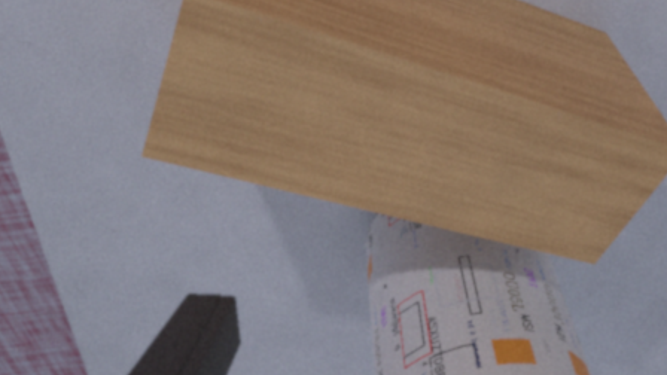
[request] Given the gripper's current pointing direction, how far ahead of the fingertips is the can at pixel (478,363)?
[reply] The forward offset of the can at pixel (478,363) from the gripper's fingertips along the tool axis is 7.0 centimetres.
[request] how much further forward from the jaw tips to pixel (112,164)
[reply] The approach depth from the fingertips to pixel (112,164) is about 13.3 centimetres.
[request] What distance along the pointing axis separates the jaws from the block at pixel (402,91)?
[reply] The block at pixel (402,91) lies ahead of the gripper tips, along the gripper axis, by 6.4 centimetres.
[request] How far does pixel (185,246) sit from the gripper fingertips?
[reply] Right now, pixel (185,246) is 20.3 centimetres from the gripper tips.
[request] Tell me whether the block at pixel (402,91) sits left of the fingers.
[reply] Yep.
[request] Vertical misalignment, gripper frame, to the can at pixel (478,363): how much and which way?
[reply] For the arm to point straight at the can at pixel (478,363), its up/down shift in the gripper's own frame is 6.6 centimetres down.
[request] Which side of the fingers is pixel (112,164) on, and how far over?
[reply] Relative to the jaws, the side-to-side position of pixel (112,164) is 13.3 centimetres left.
